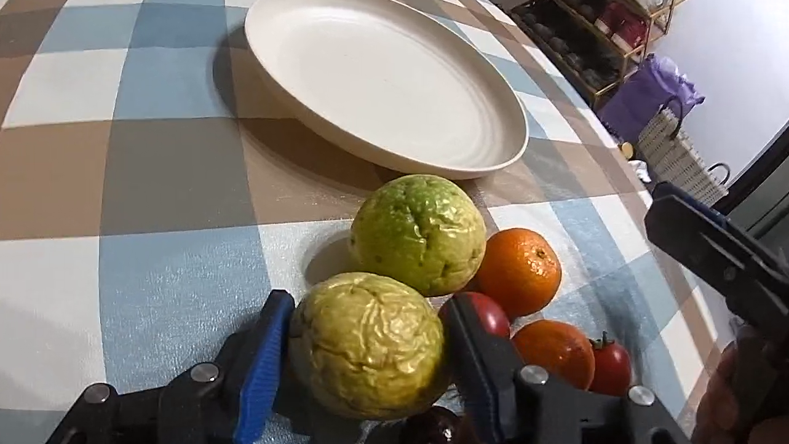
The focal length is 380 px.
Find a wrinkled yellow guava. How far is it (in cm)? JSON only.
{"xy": [369, 346], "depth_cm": 9.1}
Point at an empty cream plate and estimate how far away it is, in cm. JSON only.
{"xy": [379, 75], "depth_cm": 25.1}
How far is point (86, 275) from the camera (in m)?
0.107
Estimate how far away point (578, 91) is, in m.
1.458
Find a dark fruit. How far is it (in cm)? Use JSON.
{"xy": [434, 435], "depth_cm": 10.4}
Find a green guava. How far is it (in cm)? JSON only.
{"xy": [419, 241], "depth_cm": 12.4}
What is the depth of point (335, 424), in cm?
11.4
